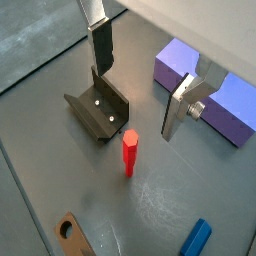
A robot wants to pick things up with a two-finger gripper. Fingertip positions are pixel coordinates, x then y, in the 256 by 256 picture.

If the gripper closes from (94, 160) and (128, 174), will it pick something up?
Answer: No

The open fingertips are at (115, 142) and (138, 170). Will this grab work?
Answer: Yes

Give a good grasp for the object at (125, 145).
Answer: [[116, 150], [143, 152]]

